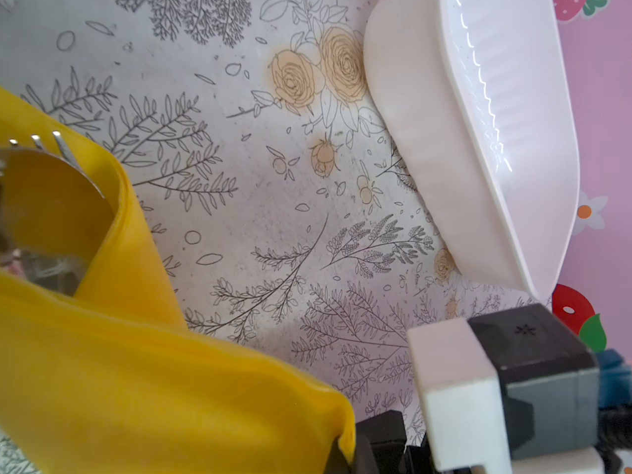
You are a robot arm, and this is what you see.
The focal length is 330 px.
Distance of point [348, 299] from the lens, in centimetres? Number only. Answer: 20.5
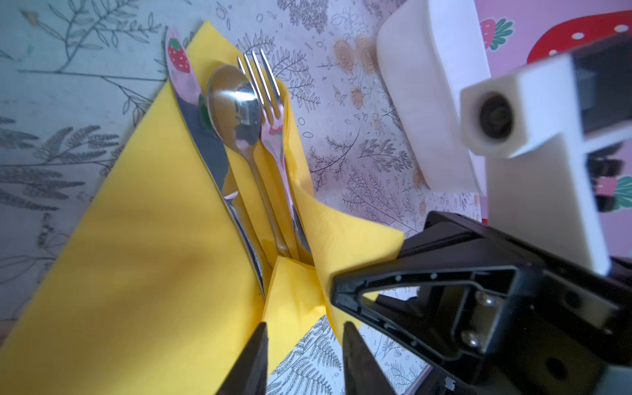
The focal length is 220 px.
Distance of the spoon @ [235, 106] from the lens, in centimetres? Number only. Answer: 14.0
